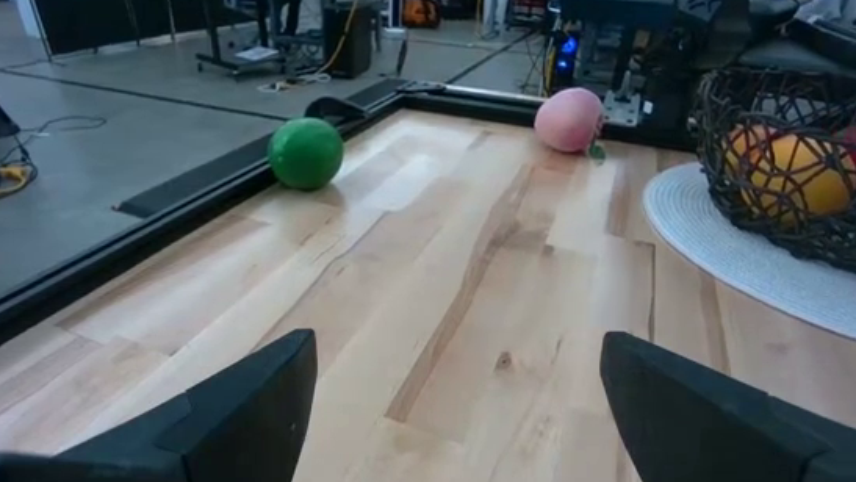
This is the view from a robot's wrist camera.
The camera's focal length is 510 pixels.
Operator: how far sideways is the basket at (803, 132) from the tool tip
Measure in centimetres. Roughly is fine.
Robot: 29cm to the right.
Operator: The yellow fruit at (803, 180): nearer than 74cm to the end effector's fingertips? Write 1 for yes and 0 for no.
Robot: 1
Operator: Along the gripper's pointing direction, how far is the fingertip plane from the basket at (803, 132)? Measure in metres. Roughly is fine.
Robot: Roughly 0.30m.
